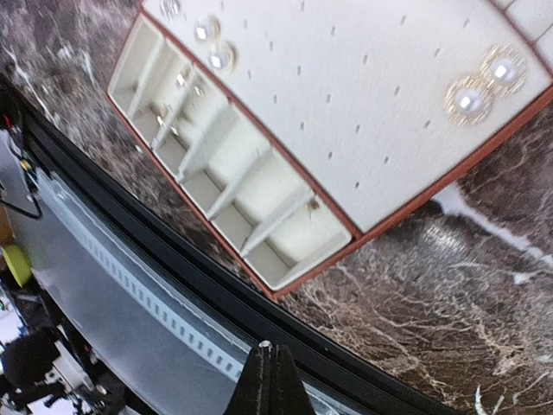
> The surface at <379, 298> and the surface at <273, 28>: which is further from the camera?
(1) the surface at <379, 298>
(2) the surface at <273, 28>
1
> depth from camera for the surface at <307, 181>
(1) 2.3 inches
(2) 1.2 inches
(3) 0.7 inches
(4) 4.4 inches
4
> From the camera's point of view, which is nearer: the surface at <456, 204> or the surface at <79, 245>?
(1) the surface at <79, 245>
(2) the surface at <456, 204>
2
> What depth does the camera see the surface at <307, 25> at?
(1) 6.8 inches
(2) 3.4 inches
2
